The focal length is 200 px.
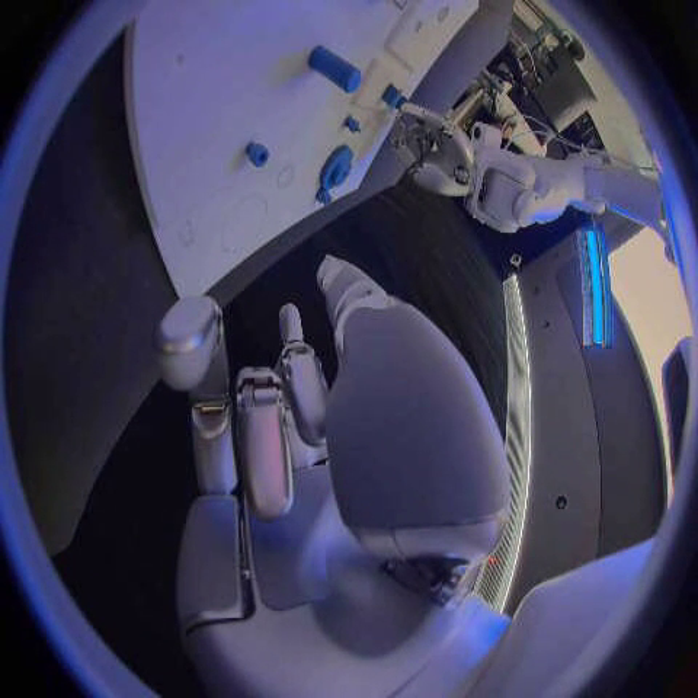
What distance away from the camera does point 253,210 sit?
0.175 m

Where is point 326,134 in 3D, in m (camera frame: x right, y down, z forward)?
(-0.021, -0.194, 0.171)

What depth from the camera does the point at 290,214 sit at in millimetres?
247

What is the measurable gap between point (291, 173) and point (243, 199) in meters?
0.064

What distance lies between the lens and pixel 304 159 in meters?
0.179

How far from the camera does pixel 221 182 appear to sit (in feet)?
0.376

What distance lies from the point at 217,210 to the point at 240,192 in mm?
25

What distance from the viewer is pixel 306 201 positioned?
0.842ft

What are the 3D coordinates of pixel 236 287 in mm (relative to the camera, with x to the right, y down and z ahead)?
(-168, -75, 270)

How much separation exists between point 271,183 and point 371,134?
20.1 centimetres

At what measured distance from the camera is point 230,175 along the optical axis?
0.382 ft

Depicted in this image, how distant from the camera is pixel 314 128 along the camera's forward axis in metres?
0.151

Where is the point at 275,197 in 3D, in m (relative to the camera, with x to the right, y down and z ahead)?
(-0.079, -0.137, 0.190)

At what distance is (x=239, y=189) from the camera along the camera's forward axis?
136mm

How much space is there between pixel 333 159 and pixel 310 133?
71 millimetres

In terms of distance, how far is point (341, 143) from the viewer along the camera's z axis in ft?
0.679
